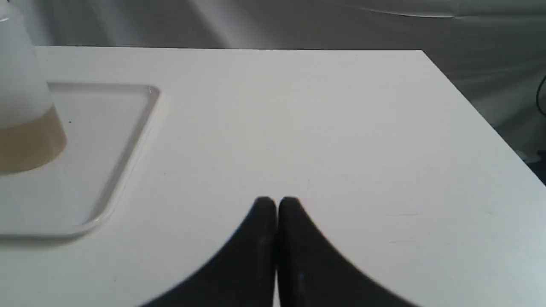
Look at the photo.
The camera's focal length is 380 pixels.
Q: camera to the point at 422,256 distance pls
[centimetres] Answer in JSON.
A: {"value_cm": 32.1}
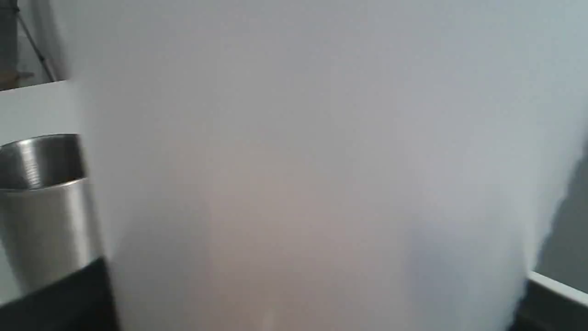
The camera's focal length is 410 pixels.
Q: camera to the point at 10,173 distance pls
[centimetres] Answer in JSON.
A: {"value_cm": 30.4}
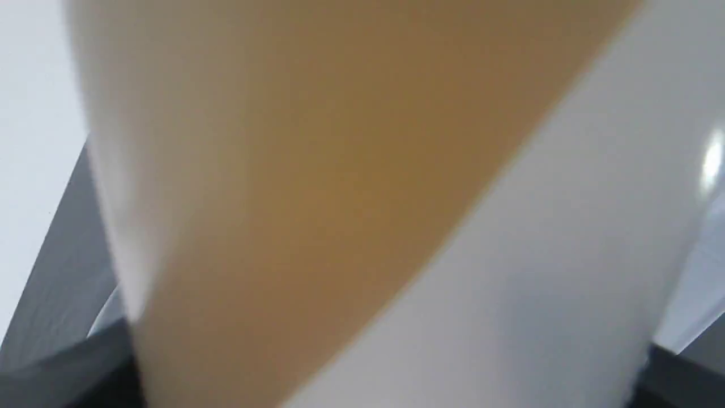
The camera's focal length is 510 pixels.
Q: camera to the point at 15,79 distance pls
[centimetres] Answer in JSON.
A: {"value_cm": 30.2}
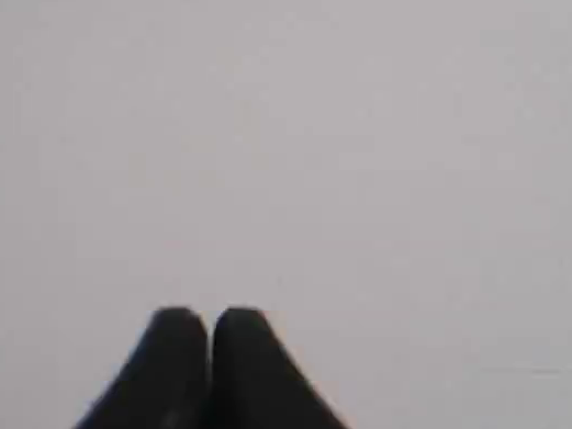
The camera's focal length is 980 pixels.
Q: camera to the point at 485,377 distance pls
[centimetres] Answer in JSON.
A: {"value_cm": 36.7}
